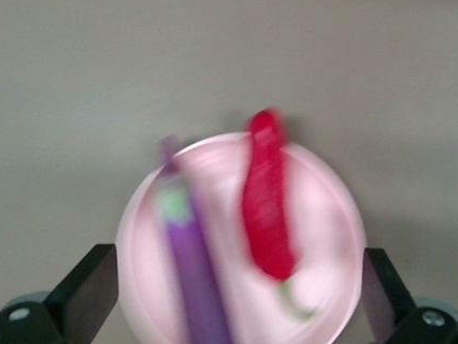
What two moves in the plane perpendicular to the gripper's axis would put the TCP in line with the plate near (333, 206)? right 6.6 centimeters, down 3.2 centimeters
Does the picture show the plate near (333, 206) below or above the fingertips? above
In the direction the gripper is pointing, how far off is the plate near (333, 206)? 18.4 centimeters
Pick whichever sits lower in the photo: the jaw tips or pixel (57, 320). pixel (57, 320)
